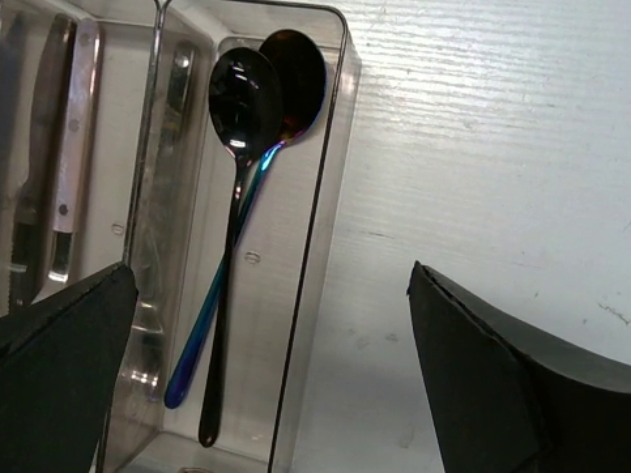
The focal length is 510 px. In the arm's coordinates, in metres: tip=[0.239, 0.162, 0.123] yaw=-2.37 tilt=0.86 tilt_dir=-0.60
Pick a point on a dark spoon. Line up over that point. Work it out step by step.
Dark spoon: at (244, 86)
Going straight down, the gripper lands at: (333, 242)
Error right in the picture ≈ -0.036 m
Error up in the picture ≈ 0.073 m
Picture right, in the arm's axes = (cos(yaw), sin(yaw)) = (cos(-2.37), sin(-2.37)) = (-0.717, -0.697)
Picture up, in the arm's axes = (-sin(yaw), cos(yaw)) = (0.697, -0.717)
Move = error right × picture right + error up × picture up = -0.036 × (-0.717, -0.697) + 0.073 × (0.697, -0.717) = (0.077, -0.027) m
Target = tip + move = (0.239, 0.162) + (0.077, -0.027) = (0.316, 0.135) m
Length of the move = √(0.077² + (-0.027)²) = 0.082 m
Lined up before the move (within 0.02 m)? 0.082 ≥ 0.02, so no
